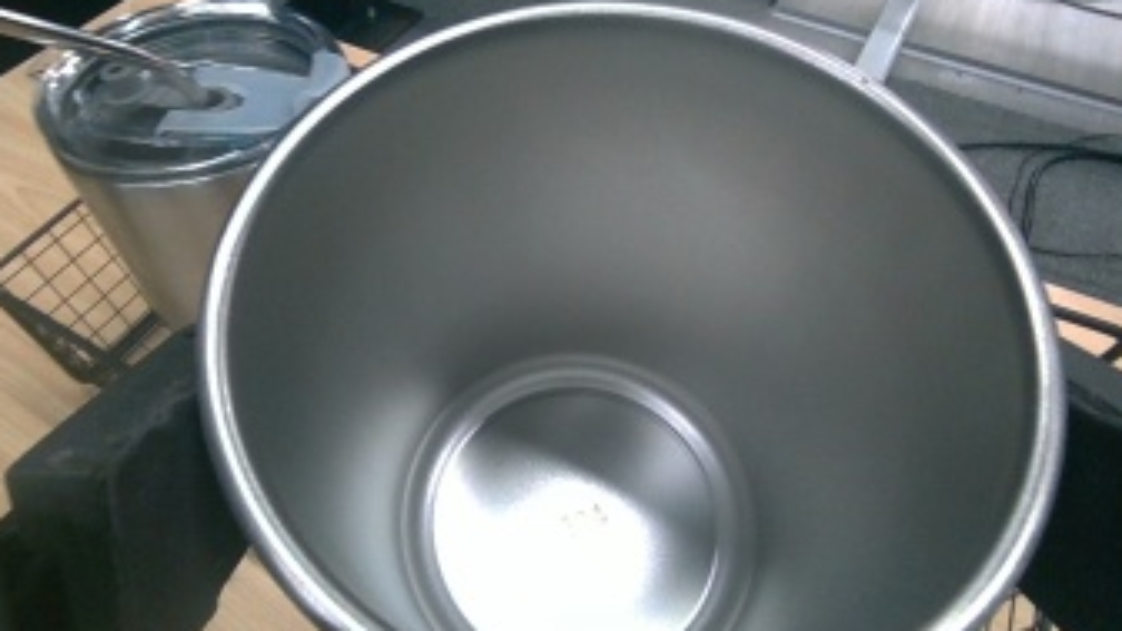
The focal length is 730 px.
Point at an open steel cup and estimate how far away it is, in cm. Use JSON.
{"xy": [616, 365], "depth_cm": 11.7}
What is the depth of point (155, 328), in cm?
34.8
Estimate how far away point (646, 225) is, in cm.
10.2
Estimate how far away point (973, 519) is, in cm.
6.9
